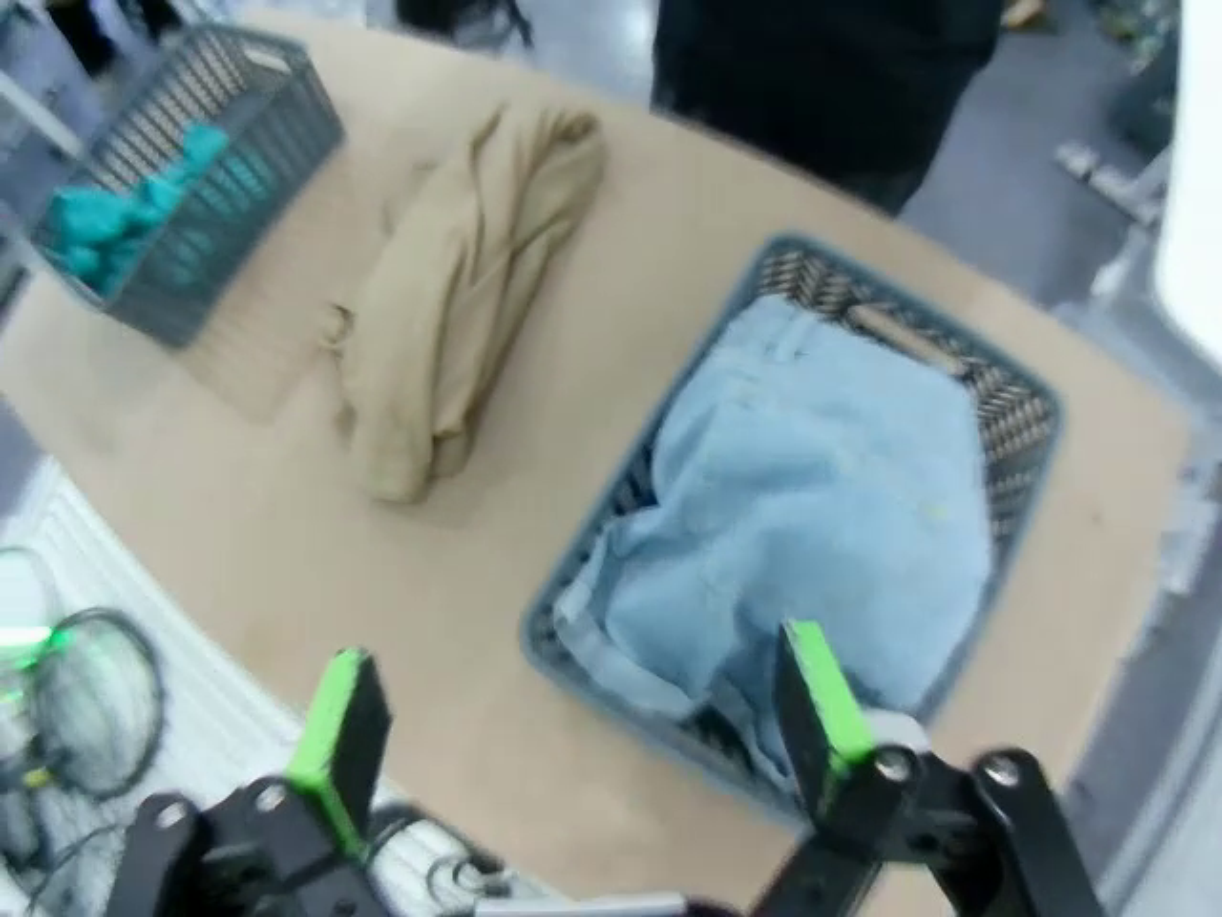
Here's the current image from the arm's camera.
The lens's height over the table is 49 cm.
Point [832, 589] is 15 cm above the table.
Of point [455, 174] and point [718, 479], point [455, 174] is lower.
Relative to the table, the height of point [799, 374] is 13 cm.
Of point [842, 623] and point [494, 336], point [494, 336] is lower.
